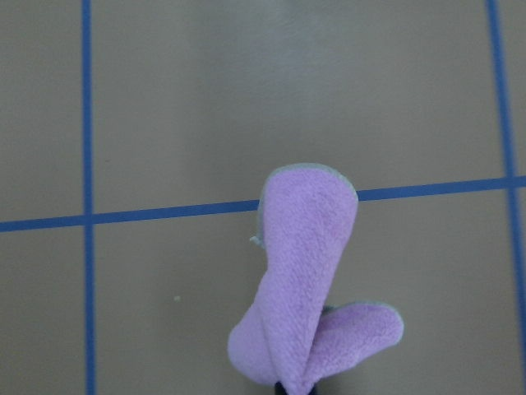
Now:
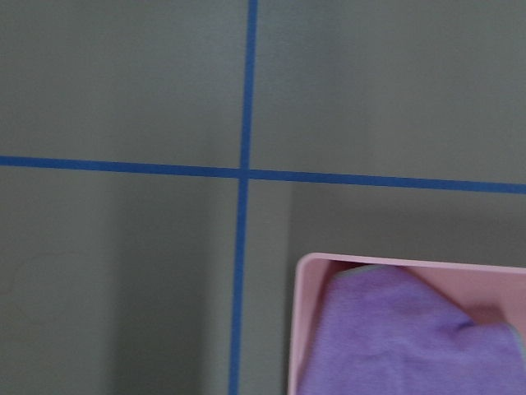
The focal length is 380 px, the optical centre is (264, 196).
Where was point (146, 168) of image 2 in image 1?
[396, 192]
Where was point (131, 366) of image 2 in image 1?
out of view
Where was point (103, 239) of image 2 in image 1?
[363, 277]
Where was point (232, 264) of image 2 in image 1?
[515, 287]
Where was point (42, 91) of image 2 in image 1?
[265, 126]
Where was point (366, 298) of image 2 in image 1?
out of view
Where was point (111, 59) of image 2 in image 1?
[333, 79]
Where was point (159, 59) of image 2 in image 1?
[388, 70]
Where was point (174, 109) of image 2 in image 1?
[415, 123]
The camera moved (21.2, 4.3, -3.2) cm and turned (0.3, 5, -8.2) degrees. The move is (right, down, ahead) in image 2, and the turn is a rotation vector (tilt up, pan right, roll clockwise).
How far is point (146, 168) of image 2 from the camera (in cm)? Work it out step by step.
Match in image 1: (396, 192)
Lens distortion: small
Without the rotation = (396, 192) rotated by (-0.3, -5, 8.2) degrees = (359, 210)
Disparity in x = 359 − 146 = 213 px
Pixels from centre = 359 − 264 = 95 px
Depth = (focal length × move right − pixels from centre × move ahead) / disparity = (380 × 21.2 − 95 × (-3.2)) / 213 = (8056 − (-304)) / 213 = 8360 / 213 = 39.2 cm
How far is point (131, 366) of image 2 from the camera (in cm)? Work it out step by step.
Match in image 1: out of view, so can't triangulate
Depth ≈ 37.8 cm
